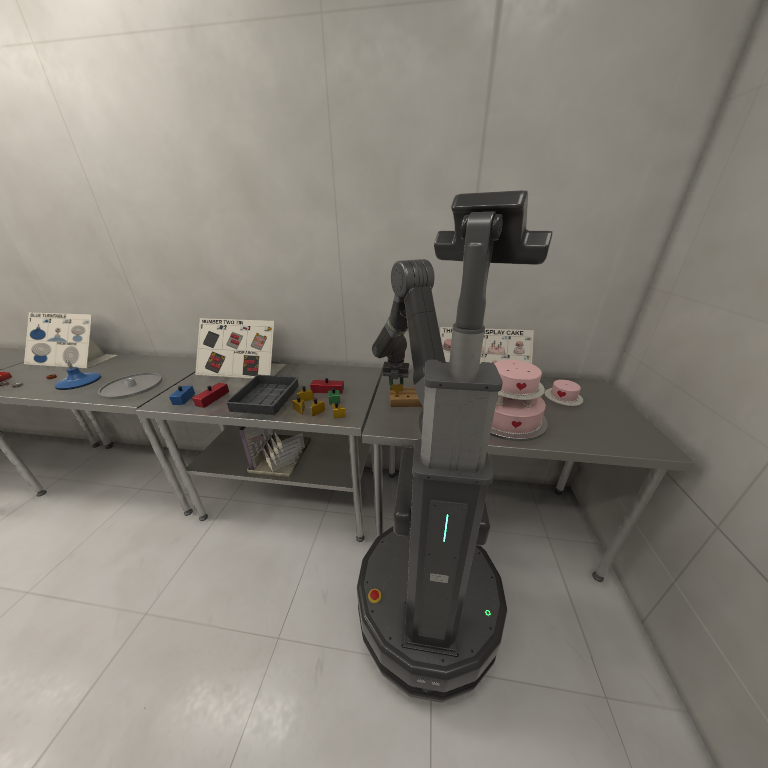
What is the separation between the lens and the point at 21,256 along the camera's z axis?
65.08 inches

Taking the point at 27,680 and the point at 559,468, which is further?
the point at 559,468

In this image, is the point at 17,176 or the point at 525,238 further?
the point at 17,176

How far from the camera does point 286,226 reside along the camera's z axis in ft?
4.544

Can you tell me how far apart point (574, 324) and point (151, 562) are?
233.6 cm

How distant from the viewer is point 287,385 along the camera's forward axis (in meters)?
1.465

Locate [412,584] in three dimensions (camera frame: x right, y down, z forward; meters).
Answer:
(0.078, 0.551, 0.823)

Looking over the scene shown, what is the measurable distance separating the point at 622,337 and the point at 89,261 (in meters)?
2.742

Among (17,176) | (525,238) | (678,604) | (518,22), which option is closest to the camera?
(525,238)

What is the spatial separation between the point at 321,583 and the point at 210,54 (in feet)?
7.251

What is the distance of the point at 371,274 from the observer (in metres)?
1.431

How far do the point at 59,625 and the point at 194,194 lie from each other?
1.932 m

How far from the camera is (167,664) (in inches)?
44.25

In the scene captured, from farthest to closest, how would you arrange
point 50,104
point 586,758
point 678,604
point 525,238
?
point 50,104
point 678,604
point 586,758
point 525,238

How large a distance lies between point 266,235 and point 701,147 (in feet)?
5.664

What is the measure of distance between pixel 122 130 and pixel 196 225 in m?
0.432

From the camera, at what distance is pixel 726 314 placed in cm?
95.3

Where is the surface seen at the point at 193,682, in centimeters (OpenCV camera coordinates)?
(-68.6, 107.6, 107.9)

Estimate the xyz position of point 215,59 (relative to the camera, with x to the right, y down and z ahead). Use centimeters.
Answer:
(-64.3, -123.8, 114.2)

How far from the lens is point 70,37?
117.4 cm

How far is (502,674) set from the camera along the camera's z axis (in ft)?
3.578

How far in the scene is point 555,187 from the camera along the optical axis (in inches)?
46.32

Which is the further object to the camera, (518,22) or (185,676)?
(185,676)
